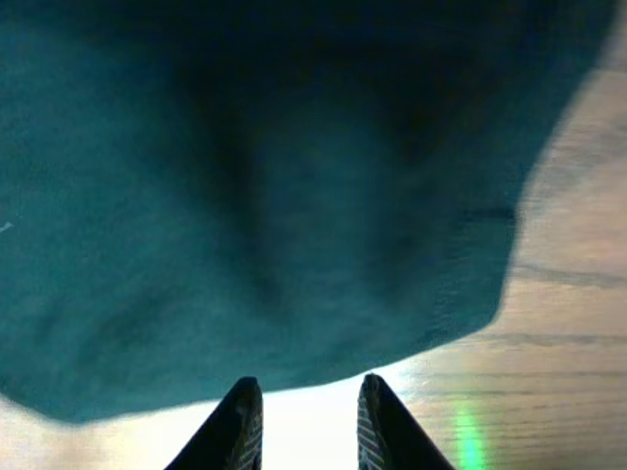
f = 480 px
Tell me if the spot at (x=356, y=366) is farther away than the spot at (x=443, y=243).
Yes.

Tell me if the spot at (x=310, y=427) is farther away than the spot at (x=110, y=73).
Yes.

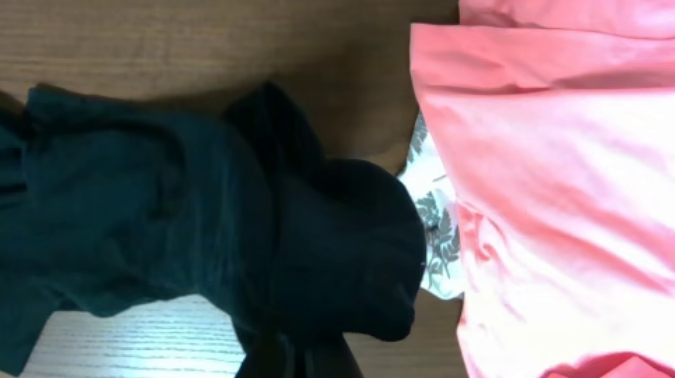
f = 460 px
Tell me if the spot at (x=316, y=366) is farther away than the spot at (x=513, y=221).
No.

